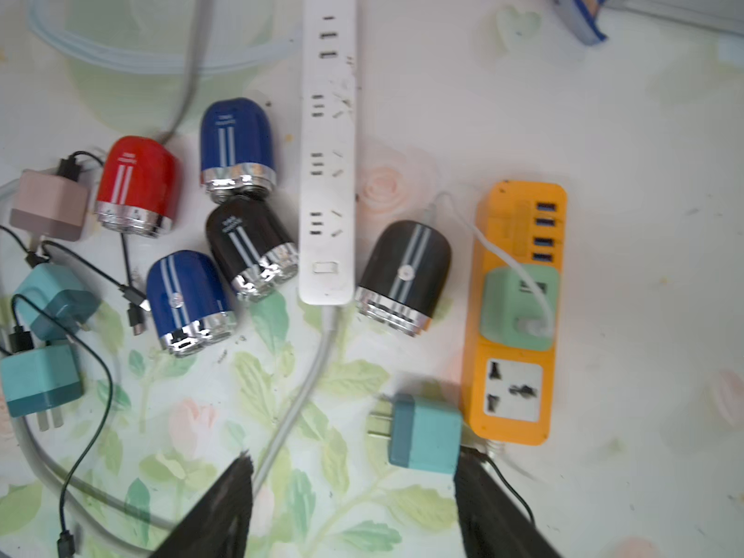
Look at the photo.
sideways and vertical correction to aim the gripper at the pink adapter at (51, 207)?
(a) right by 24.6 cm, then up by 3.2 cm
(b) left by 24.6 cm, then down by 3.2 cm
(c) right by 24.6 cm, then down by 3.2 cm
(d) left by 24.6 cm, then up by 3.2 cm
d
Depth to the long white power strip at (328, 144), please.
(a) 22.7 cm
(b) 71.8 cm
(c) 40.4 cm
a
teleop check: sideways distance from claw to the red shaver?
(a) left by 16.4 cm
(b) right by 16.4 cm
a
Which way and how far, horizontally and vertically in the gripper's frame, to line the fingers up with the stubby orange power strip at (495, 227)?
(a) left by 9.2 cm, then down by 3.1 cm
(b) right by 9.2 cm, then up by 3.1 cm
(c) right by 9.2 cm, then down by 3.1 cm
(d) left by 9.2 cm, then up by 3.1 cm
b
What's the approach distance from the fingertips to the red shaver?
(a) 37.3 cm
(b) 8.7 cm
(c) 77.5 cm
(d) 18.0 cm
d
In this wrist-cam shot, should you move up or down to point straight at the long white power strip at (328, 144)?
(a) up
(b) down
a
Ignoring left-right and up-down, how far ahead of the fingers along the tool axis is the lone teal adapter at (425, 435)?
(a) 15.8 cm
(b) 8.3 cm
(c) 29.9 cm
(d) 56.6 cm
b
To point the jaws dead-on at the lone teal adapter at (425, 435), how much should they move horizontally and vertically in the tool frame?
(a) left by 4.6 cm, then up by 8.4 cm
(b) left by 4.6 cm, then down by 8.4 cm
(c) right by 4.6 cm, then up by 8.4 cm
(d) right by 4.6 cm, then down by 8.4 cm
d
